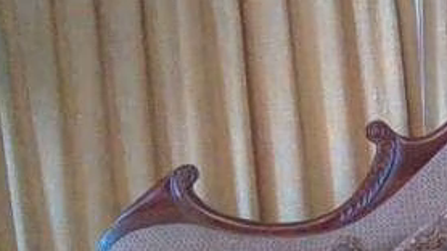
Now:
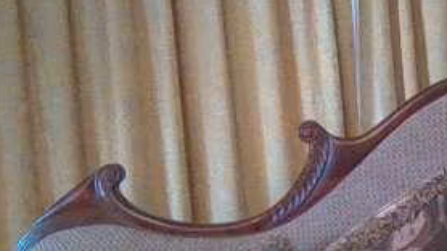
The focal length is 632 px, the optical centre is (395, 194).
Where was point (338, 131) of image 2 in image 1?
[403, 130]
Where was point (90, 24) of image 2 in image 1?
[163, 29]
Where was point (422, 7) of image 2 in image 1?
out of view
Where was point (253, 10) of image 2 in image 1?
[318, 11]
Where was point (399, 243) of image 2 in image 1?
out of view
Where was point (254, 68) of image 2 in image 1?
[320, 68]
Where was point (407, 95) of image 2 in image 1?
out of view
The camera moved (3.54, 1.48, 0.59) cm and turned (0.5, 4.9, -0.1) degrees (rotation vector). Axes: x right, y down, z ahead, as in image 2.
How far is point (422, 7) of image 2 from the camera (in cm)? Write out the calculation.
Match in image 1: out of view, so can't triangulate
Depth ≈ 224.3 cm
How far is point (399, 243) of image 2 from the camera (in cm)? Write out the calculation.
Match in image 1: out of view, so can't triangulate
Depth ≈ 147.8 cm
